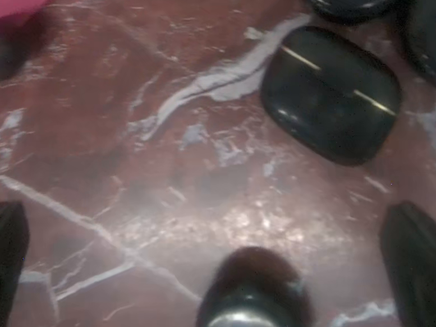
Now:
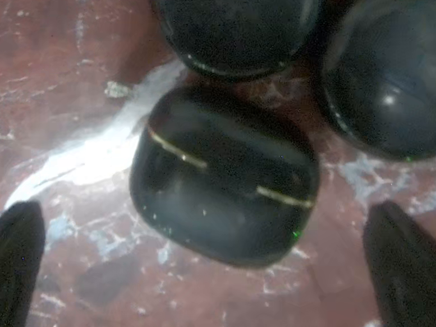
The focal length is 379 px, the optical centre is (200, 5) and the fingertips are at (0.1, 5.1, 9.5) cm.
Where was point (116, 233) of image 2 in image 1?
[235, 144]
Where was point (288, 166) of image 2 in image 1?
[380, 86]
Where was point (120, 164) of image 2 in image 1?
[247, 89]
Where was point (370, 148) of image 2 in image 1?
out of view
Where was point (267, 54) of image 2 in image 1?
[368, 1]
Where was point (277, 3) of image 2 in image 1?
out of view
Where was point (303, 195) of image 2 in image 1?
[390, 106]
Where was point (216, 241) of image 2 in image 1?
[320, 130]
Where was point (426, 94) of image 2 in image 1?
out of view
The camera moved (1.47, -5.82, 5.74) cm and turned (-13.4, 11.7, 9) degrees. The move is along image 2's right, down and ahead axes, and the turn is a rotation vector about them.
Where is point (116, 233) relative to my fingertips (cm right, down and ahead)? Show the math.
In image 1: (235, 144)
Lens distortion: small
Without the rotation = (235, 144) rotated by (13.4, -11.7, -9) degrees = (171, 49)
Shift in y = 49 - 233 = -184 px
Pixels from centre = 49 - 5 = 44 px
Depth = (focal length × move down - pixels from centre × move ahead) / shift = (379 × (-5.82) - 44 × 5.74) / (-184) = (-2205.78 - 252.56) / (-184) = -2458.34 / (-184) = 13.4 cm
Right of the camera ≈ -3.0 cm
Down from the camera ≈ 7.5 cm
Offset = (right, down, depth) - fingertips = (-3.0, 7.5, 13.4) - (0.1, 5.1, 9.5) = (-3.1, 2.4, 3.9) cm
Between the fingers? no
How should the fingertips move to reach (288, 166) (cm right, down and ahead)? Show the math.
In image 1: (380, 86)
Lens distortion: small
Without the rotation = (380, 86) rotated by (13.4, -11.7, -9) degrees = (293, -27)
Shift in y = -27 - 166 = -193 px
Pixels from centre = -27 - 5 = -32 px
Depth = (focal length × move down - pixels from centre × move ahead) / shift = (379 × (-5.82) - (-32) × 5.74) / (-193) = (-2205.78 - (-183.68)) / (-193) = -2022.1 / (-193) = 10.5 cm
Right of the camera ≈ 2.4 cm
Down from the camera ≈ 4.2 cm
Offset = (right, down, depth) - fingertips = (2.4, 4.2, 10.5) - (0.1, 5.1, 9.5) = (2.3, -0.9, 1.0) cm
Between the fingers? maybe
